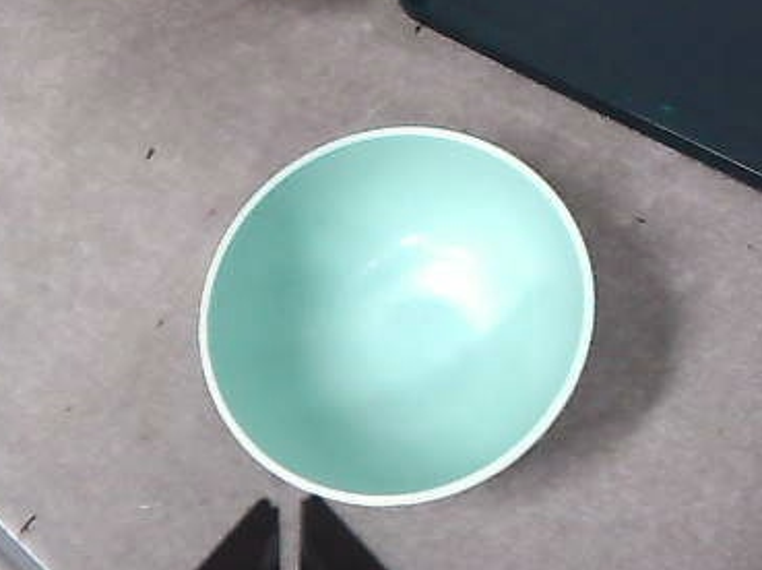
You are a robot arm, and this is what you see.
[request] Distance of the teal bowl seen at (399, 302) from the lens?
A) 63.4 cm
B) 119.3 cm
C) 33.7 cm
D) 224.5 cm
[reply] C)
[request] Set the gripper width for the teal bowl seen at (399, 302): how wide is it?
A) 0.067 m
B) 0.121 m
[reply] B)
